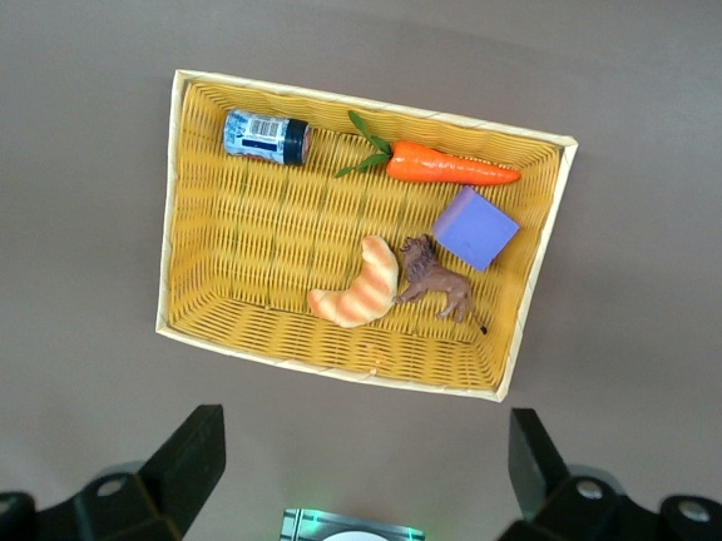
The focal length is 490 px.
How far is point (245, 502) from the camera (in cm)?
64.7
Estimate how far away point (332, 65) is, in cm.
51.2
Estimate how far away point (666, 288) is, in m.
0.566
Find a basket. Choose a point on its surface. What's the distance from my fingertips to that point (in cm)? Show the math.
Where the fingertips would meet: pixel (372, 418), depth ~ 16.4 cm
Basket: pixel (260, 233), depth ~ 55.4 cm
Ahead = object depth - fingertip depth = 55.4 - 16.4 = 39.0 cm
Right of the fingertips ~ -15.4 cm
Down from the fingertips ~ -7.0 cm
Straight-line distance = sqrt(ahead**2 + right**2 + down**2) = sqrt(39.0**2 + (-15.4)**2 + (-7.0)**2) = 42.5 cm
